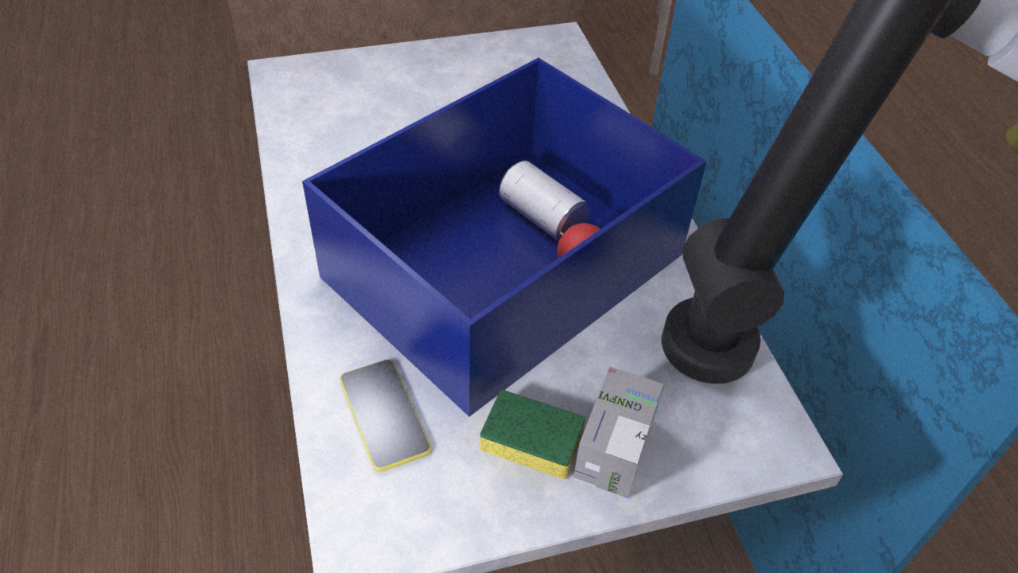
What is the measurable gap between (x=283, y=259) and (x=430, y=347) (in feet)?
0.985

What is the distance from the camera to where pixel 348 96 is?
143.9cm

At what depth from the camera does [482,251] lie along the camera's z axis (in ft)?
3.969

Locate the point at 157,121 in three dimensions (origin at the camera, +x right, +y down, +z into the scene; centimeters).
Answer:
(-107.2, -50.3, 265.9)

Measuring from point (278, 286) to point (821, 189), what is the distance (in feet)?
2.252

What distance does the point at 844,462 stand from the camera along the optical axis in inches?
54.14

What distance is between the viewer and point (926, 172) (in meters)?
2.631

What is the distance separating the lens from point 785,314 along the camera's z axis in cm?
147.3

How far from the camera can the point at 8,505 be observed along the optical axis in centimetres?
180.3

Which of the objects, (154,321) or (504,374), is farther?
(154,321)

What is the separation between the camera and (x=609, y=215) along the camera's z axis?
126.7 cm

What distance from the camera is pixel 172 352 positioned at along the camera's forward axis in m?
2.079

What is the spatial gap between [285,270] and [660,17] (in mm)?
1958

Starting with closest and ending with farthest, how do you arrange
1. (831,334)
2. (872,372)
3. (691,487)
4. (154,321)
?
(691,487)
(872,372)
(831,334)
(154,321)

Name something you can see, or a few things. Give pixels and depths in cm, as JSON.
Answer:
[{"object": "phone", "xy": [385, 415], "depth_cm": 101.8}, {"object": "box", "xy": [617, 431], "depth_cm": 93.5}]

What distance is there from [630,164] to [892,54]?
0.467 m

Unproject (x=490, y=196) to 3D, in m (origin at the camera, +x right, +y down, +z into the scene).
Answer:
(-0.028, -0.133, 1.286)

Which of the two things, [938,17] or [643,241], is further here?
[643,241]
